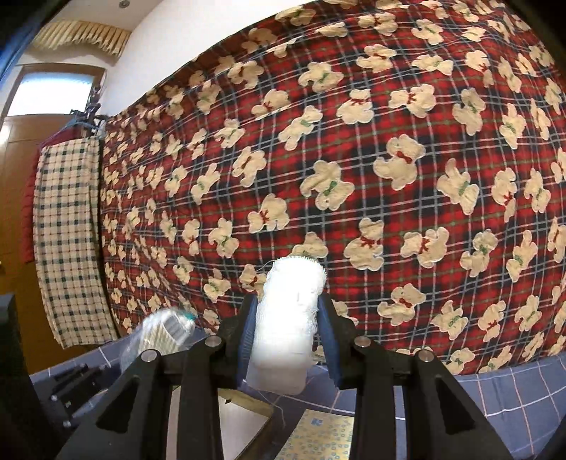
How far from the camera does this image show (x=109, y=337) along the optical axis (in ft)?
2.320

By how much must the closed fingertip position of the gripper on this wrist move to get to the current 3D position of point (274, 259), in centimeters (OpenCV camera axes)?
(-1.9, -1.2, 21.9)

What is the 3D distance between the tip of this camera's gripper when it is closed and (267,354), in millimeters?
38

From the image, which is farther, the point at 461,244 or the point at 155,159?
the point at 155,159

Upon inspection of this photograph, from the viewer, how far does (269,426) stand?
0.205 meters

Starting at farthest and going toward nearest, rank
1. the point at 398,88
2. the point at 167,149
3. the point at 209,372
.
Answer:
the point at 167,149 → the point at 398,88 → the point at 209,372

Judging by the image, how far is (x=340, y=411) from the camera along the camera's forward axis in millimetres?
253

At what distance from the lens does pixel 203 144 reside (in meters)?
0.407

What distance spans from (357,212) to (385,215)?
40 millimetres

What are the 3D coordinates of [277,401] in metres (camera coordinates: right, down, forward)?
(-0.013, 0.259, 0.289)

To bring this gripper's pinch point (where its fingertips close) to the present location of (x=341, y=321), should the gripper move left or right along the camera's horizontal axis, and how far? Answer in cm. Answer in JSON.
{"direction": "right", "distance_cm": 2.5}

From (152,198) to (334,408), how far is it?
2.013ft

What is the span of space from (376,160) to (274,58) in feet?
0.890

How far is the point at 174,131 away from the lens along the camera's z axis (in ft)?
1.456

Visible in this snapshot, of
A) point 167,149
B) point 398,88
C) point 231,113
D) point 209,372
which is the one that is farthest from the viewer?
point 167,149

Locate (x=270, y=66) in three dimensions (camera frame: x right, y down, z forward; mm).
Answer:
(-27, -328, 303)

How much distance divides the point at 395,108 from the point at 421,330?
0.338 meters

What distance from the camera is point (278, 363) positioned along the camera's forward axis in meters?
0.095

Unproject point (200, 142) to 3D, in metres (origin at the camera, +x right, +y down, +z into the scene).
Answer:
(-0.186, -0.220, 0.411)

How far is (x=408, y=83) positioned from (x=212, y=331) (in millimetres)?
646

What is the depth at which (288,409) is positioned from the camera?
0.885 feet

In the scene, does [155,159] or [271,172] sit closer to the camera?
[271,172]

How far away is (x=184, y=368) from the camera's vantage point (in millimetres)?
61

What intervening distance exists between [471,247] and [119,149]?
103.2cm

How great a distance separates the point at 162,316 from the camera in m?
0.159

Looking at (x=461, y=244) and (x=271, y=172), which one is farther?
(x=271, y=172)

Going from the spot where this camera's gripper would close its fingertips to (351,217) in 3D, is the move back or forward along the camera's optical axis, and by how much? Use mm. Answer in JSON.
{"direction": "forward", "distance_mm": 159}
